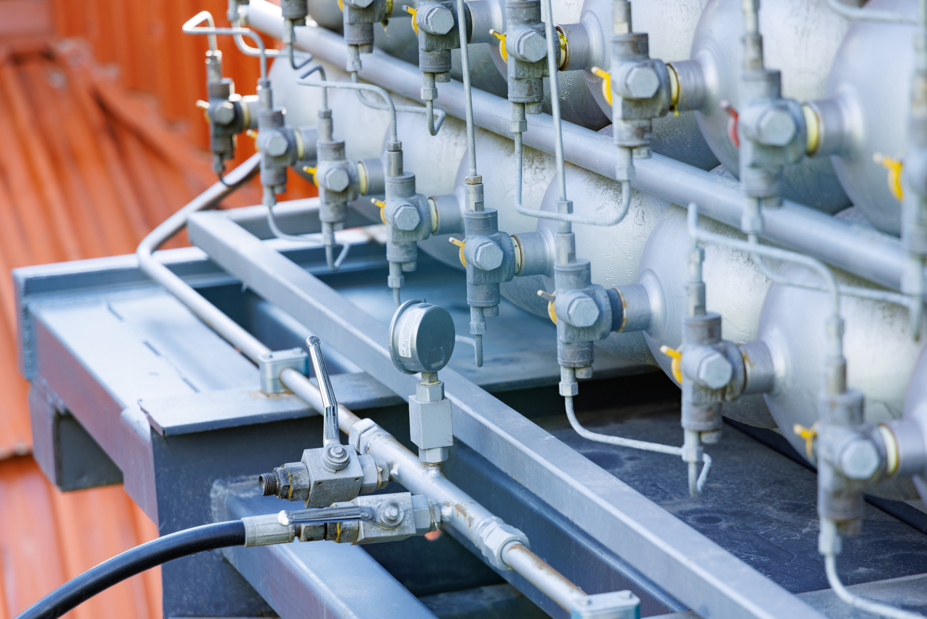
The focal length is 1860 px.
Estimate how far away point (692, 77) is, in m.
1.883
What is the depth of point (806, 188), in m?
1.918
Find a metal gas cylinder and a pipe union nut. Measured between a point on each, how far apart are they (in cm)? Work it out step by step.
Metal gas cylinder: at (720, 297), depth ≈ 202.4 cm
Pipe union nut: at (500, 542), depth ≈ 198.5 cm
Gap in the image plane ≈ 35.6 cm
Depth gap = 202.4 - 198.5 = 3.9 cm
Distance = √(gap in the image plane² + depth gap²) = √(35.6² + 3.9²) = 35.8 cm
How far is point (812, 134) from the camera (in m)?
1.723
